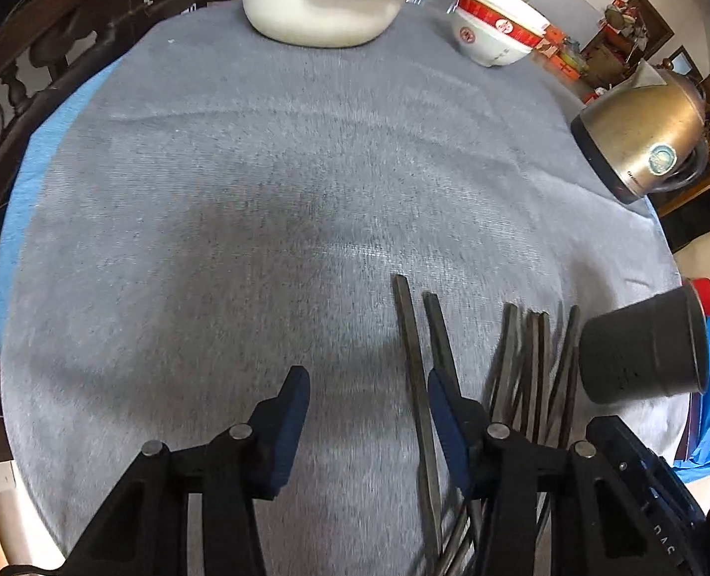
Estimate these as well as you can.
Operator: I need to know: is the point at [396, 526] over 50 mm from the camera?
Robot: Yes
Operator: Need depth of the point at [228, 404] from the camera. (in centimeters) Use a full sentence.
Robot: From the viewpoint of this photo, the point at [228, 404] is 12.6 cm away.
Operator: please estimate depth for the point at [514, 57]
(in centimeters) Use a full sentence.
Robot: Relative to the camera, the point at [514, 57] sits at a depth of 27.2 cm.
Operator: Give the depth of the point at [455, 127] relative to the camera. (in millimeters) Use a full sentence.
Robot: Looking through the camera, the point at [455, 127] is about 231 mm away.
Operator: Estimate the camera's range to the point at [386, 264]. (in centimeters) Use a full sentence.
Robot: The camera sees the point at [386, 264] at a depth of 17.0 cm.
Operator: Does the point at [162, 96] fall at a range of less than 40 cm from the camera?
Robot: Yes
